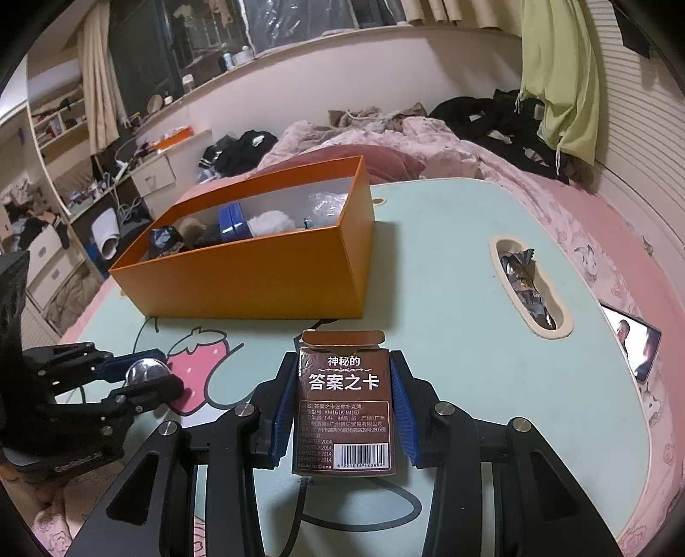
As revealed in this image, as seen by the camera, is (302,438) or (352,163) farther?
(352,163)

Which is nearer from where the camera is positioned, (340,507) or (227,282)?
(340,507)

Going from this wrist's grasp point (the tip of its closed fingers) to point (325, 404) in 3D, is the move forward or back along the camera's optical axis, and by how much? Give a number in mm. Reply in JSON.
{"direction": "back", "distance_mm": 32}

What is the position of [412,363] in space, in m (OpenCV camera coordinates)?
(0.041, 0.040, 0.154)

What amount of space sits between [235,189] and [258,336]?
0.17 metres

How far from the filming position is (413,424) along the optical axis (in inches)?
2.78

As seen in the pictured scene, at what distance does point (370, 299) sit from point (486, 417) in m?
0.12

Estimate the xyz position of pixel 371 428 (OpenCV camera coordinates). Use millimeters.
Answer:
(10, 49, 92)

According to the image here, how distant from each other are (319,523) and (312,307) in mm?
133

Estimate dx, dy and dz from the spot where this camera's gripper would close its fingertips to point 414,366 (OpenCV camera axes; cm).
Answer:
(4.0, 0.5, 2.3)

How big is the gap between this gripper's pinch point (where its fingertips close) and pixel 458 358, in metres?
0.07

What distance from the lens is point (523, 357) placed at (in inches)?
5.42

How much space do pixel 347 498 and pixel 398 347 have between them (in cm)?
9.5

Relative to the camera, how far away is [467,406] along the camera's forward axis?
0.13m

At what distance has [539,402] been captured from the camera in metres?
0.12

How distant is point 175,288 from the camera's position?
18.6 centimetres

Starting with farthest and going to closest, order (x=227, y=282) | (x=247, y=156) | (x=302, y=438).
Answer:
(x=247, y=156) > (x=227, y=282) > (x=302, y=438)

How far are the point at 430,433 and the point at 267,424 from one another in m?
0.05

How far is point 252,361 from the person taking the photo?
6.92 inches

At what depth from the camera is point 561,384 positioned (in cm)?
11.7

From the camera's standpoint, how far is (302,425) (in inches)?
3.63

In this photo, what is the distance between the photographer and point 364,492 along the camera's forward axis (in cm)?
10.5

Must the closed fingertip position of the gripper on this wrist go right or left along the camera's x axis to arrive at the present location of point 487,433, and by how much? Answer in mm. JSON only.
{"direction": "right", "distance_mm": 41}

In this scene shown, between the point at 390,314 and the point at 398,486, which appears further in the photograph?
the point at 390,314

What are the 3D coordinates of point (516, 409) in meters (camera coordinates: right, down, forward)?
(0.096, 0.063, 0.117)

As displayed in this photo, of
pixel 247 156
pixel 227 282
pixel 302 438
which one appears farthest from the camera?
pixel 247 156

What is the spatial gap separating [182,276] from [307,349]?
0.13 metres
